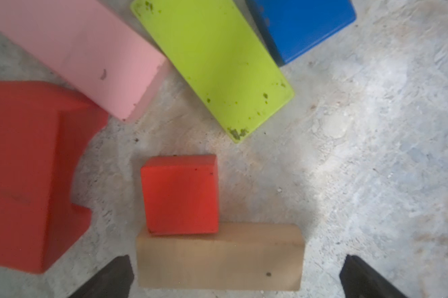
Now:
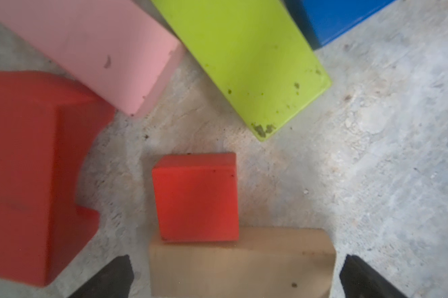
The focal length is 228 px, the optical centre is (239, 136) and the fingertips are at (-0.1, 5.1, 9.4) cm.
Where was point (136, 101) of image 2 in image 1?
[128, 108]
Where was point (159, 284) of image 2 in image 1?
[145, 275]
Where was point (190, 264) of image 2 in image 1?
[174, 255]
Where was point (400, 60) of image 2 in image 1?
[355, 75]
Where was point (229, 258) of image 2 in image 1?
[209, 249]
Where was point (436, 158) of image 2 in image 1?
[391, 160]
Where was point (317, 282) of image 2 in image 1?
[289, 271]
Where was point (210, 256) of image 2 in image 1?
[192, 248]
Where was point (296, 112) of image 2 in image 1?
[266, 118]
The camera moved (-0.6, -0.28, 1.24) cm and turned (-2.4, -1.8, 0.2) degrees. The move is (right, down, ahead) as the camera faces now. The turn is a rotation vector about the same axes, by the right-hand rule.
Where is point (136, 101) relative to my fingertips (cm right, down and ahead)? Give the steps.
Match in image 1: (128, 108)
Lens distortion: small
With the camera's turn undone = (128, 108) rotated by (2.4, 1.8, -0.2) degrees = (136, 99)
Disparity in y = 99 - 101 = -2 px, too small to triangulate
Depth: about 7.4 cm
Right of the camera = (x - centre x) * depth / focal length = (136 - 239) * 7.4 / 228 = -3.3 cm
Down from the camera = (y - centre y) * depth / focal length = (101 - 136) * 7.4 / 228 = -1.1 cm
Offset = (right, down, depth) - fingertips = (-3.3, -1.1, 7.4) - (-0.1, 5.1, 9.4) = (-3.2, -6.2, -2.0) cm
Between the fingers? no
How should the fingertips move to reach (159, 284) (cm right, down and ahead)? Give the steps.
Match in image 1: (145, 275)
Lens distortion: small
With the camera's turn undone = (145, 275) rotated by (2.4, 1.8, -0.2) degrees = (156, 261)
Disparity in y = 261 - 284 = -23 px
Pixels from centre = 261 - 136 = 125 px
Depth = (focal length * move down - pixels from centre * move ahead) / disparity = (228 * (-0.28) - 125 * 1.24) / (-23) = (-63.84 - 155) / (-23) = -218.84 / (-23) = 9.5 cm
Right of the camera: about -3.4 cm
Down from the camera: about 5.8 cm
Offset = (right, down, depth) - fingertips = (-3.4, 5.8, 9.5) - (-0.1, 5.1, 9.4) = (-3.3, 0.7, 0.1) cm
Between the fingers? maybe
